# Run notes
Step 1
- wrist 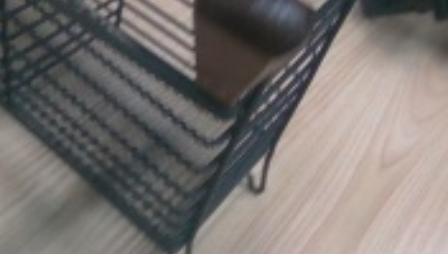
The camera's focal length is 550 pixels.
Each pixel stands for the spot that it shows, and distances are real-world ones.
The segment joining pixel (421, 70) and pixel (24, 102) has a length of 10 inches.
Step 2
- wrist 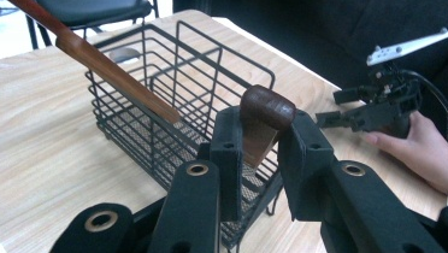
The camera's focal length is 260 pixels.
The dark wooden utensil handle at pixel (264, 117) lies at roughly 4 inches from the camera.
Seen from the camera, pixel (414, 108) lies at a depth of 12 inches.
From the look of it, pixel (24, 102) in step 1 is 11 inches from the camera.
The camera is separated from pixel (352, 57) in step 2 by 45 inches.
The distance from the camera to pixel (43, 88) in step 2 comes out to 14 inches.
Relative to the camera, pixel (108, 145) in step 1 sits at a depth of 11 inches.
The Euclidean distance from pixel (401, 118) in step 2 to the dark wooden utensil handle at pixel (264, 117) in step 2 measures 13 inches.
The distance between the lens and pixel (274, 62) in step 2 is 20 inches.
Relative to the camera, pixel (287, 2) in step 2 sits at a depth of 50 inches.
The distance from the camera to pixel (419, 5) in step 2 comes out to 36 inches.
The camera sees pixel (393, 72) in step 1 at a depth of 15 inches.
